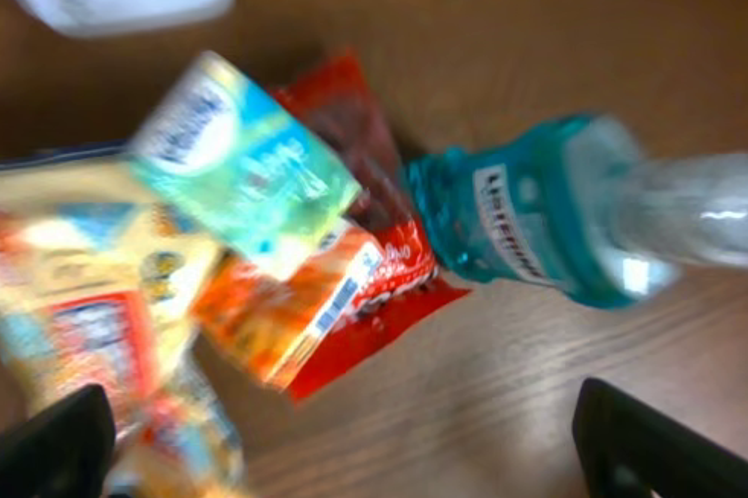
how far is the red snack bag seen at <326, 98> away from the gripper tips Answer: 16.3 centimetres from the fingertips.
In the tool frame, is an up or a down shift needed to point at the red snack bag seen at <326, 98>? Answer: Go up.
